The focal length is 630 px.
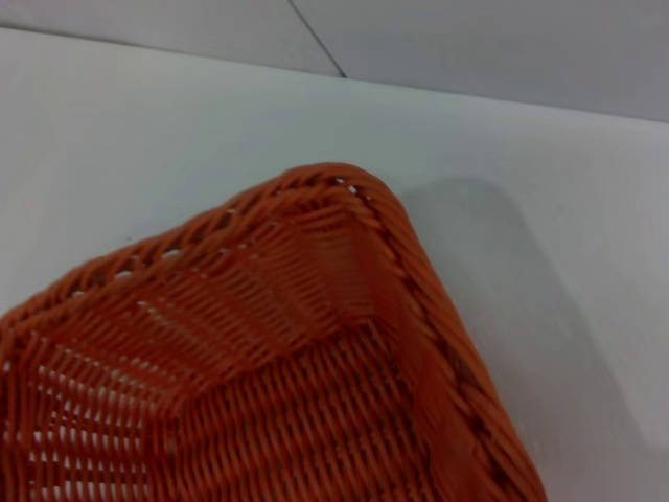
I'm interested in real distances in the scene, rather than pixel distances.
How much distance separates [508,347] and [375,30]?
0.530ft

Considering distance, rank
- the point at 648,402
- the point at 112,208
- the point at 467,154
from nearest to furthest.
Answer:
the point at 648,402, the point at 467,154, the point at 112,208

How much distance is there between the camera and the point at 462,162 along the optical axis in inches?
12.83

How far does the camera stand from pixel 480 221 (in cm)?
31.2

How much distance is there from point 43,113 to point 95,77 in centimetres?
5.0

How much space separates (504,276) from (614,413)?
0.244 feet

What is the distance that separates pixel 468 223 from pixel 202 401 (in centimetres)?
16.3

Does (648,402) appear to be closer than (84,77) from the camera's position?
Yes

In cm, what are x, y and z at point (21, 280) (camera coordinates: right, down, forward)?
(-21.5, 1.9, 42.8)

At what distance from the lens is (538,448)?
269 millimetres

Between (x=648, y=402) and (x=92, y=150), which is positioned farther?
(x=92, y=150)

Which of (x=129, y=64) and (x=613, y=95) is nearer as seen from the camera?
(x=613, y=95)

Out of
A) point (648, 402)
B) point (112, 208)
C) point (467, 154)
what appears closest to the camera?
point (648, 402)

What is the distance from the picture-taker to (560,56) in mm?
270

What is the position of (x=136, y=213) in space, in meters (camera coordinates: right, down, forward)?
(-0.131, -0.025, 0.407)

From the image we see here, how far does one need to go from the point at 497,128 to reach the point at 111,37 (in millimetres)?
297

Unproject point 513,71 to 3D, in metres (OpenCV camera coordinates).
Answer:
(0.080, -0.084, 0.295)

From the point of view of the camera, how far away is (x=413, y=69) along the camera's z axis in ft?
1.08

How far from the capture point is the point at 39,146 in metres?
0.47

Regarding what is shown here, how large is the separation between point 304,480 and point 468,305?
0.364ft

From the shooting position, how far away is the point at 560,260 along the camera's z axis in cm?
29.0

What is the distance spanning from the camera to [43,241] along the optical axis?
0.43 metres

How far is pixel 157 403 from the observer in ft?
1.08
